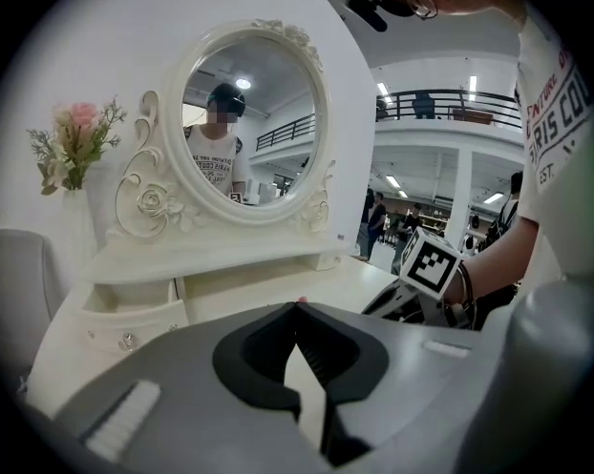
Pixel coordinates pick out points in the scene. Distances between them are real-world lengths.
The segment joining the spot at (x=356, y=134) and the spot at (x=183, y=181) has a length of 793 mm.
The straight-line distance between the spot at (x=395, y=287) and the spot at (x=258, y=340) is 247 mm.
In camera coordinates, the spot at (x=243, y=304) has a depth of 276 mm.
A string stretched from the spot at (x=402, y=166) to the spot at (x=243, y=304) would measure 4339 mm.
